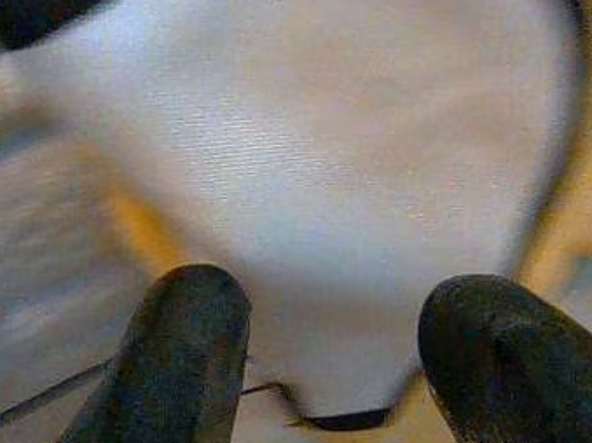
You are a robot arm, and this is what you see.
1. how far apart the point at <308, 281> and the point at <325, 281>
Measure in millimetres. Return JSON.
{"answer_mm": 3}
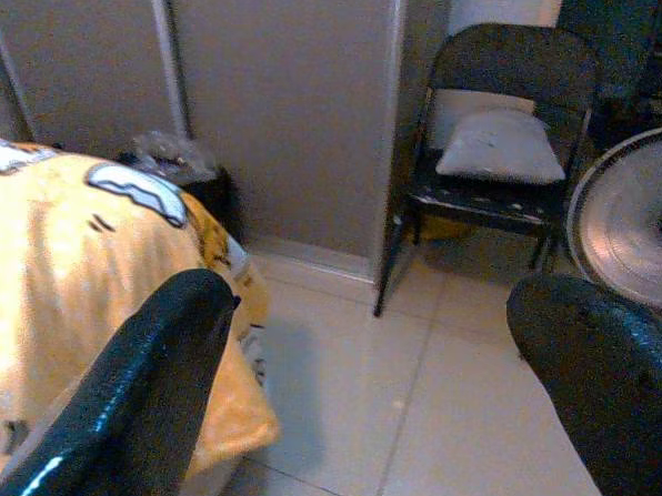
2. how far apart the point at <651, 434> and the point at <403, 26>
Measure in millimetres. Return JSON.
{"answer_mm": 1002}
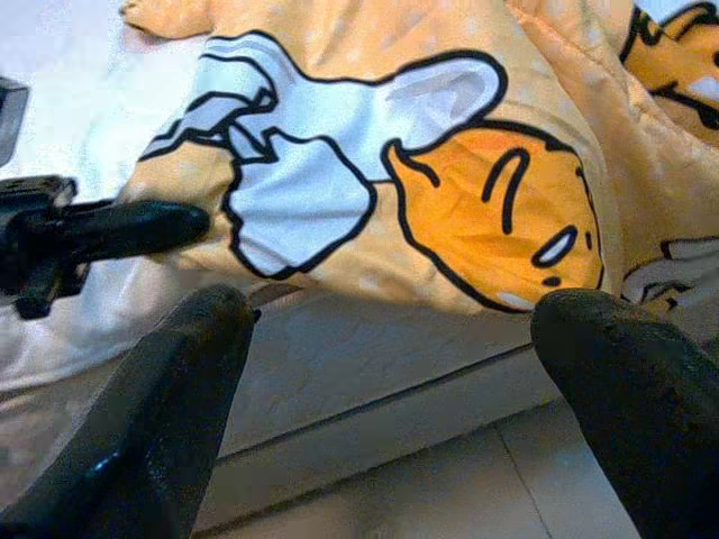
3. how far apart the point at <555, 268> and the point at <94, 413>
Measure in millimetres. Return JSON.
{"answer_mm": 239}
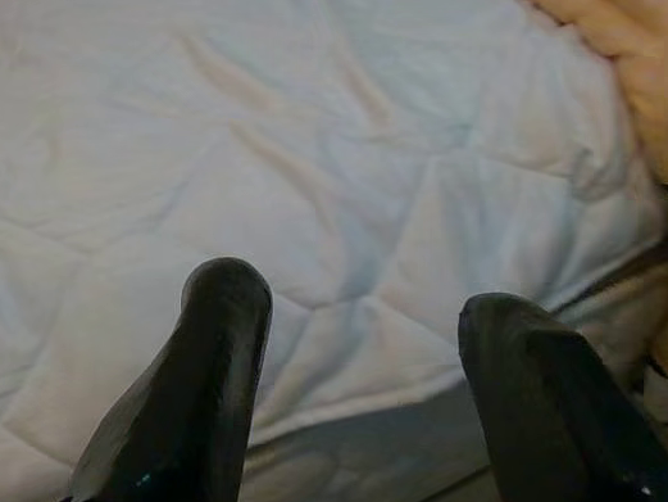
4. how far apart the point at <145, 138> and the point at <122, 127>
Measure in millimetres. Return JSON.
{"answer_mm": 20}
